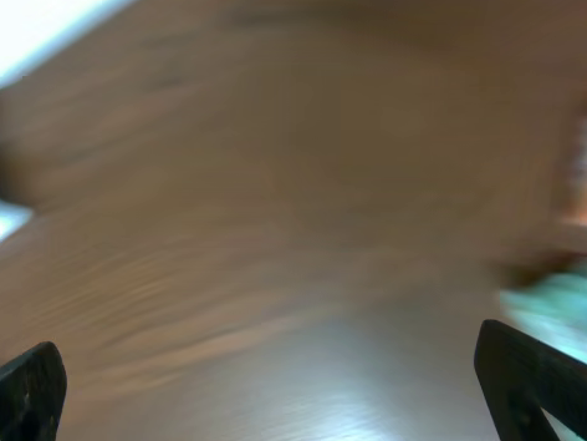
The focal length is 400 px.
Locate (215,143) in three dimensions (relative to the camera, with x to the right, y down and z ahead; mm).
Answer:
(-68, -67, 348)

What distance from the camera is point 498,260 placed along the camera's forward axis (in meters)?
0.31

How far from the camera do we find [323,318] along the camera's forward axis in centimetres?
33.4

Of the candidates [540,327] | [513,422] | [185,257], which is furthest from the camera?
[185,257]

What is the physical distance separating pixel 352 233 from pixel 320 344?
95mm

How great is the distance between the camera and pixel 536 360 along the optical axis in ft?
0.26

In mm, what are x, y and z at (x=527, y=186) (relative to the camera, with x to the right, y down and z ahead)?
(170, -25, 309)

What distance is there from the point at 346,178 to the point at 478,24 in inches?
5.89

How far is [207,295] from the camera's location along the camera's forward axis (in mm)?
351

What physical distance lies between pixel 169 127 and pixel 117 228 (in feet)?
0.35

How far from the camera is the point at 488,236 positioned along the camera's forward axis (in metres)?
0.31

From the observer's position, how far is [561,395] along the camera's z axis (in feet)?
0.24

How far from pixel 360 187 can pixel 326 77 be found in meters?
0.09

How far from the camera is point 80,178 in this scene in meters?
0.37

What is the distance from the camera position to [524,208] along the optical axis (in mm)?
309

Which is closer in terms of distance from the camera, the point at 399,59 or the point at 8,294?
the point at 399,59

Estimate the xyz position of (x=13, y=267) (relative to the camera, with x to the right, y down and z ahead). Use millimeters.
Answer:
(-286, 48, 386)

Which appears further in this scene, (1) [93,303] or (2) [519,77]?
(1) [93,303]

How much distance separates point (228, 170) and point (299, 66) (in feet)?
0.34

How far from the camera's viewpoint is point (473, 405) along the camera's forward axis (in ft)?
1.03

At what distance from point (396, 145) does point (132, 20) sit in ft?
0.87

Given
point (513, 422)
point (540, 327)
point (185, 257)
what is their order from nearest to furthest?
point (513, 422) < point (540, 327) < point (185, 257)

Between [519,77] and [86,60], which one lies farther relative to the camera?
[86,60]
